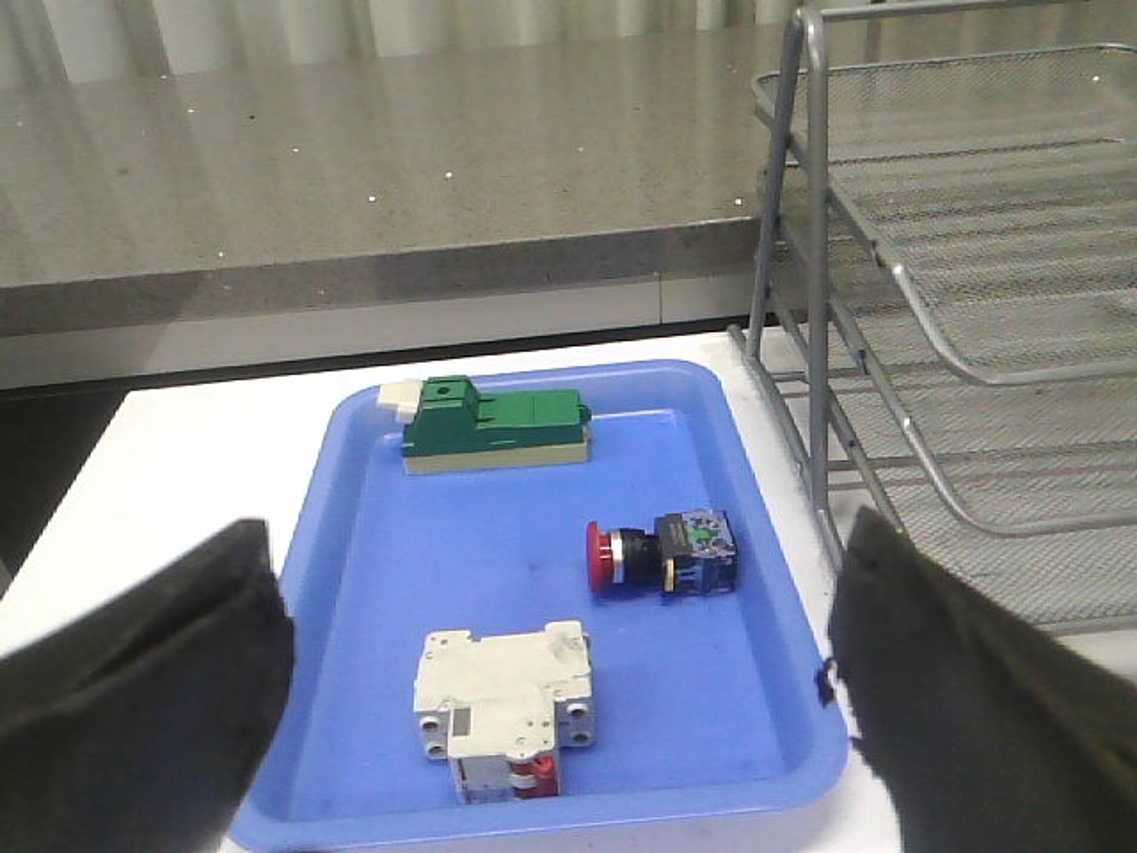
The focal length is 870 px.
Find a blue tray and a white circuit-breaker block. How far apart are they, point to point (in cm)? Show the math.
Blue tray: at (713, 724), depth ≈ 39.6 cm
White circuit-breaker block: at (500, 701), depth ≈ 37.0 cm
Difference in the image plane ≈ 9.6 cm
Depth difference = 39.6 - 37.0 = 2.6 cm
Total distance = √(difference in the image plane² + depth difference²) = √(9.6² + 2.6²) = 9.9 cm
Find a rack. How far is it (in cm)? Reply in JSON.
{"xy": [953, 203], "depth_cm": 48.1}
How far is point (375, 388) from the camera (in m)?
0.59
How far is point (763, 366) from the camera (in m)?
0.60
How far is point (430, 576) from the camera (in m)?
0.49
